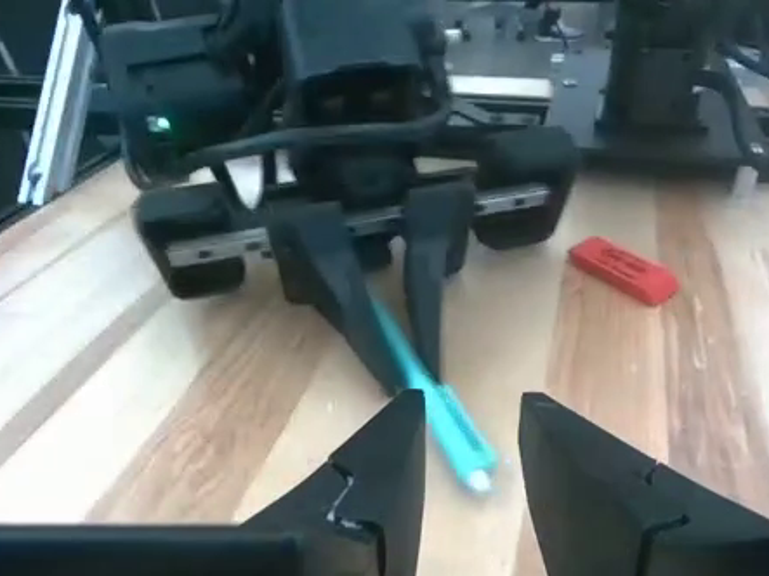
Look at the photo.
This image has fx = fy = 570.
From the tips of the fingers, how far forward along the approach axis is the teal pen? (Unit: cm) Roughly is fine. Answer in a sentence.
Projected onto the approach axis, the distance from the fingertips to the teal pen comes to 6cm.

you need to point at the teal pen - up or down in your camera picture? Answer in a sentence.
Aiming the end effector at the teal pen requires, in the camera image, a move down.

